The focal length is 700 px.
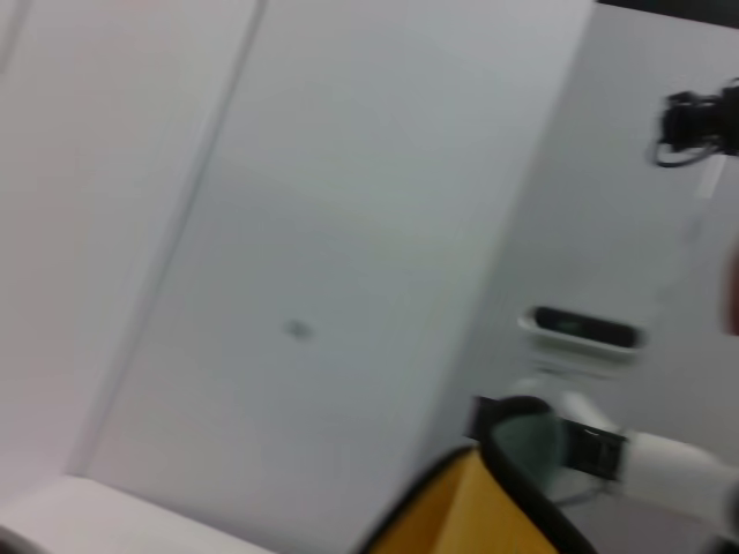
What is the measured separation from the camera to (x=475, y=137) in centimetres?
88.5

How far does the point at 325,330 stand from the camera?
890 mm

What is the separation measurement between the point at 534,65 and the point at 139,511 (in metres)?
0.737

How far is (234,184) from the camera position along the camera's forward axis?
878mm

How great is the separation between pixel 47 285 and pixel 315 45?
43.3 centimetres

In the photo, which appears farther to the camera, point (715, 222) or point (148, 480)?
point (715, 222)

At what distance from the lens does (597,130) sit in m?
1.401

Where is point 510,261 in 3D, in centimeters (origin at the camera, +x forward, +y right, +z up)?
(139.2, 29.5, 3.7)

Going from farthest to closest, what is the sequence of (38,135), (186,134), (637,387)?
(637,387) → (186,134) → (38,135)

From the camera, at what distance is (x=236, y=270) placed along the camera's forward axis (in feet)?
2.903

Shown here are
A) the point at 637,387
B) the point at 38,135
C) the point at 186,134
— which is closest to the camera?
the point at 38,135

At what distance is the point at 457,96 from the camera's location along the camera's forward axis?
2.895ft

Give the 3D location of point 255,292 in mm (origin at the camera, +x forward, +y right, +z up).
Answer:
(887, -134, -16)

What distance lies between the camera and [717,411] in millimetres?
1380

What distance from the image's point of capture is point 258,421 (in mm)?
894

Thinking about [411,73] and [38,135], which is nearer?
[38,135]

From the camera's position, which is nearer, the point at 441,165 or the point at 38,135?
the point at 38,135

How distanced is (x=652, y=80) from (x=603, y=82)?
0.097m

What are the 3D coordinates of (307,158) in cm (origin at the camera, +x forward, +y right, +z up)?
(88.0, -6.7, 15.2)

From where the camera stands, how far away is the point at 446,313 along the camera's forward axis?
2.927ft

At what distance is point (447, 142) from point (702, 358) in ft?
2.674

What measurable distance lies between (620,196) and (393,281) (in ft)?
2.327

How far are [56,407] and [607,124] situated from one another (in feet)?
3.688
